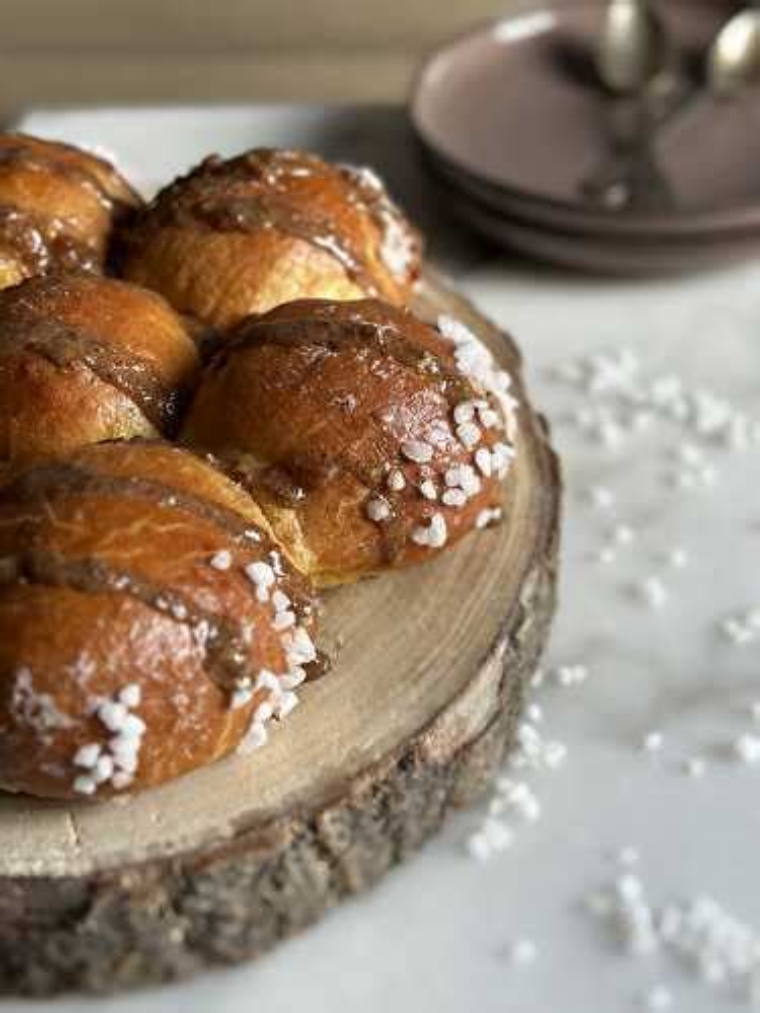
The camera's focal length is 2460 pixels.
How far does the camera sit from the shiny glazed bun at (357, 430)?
25.2 inches
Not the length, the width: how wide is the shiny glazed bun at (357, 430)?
3.2 inches
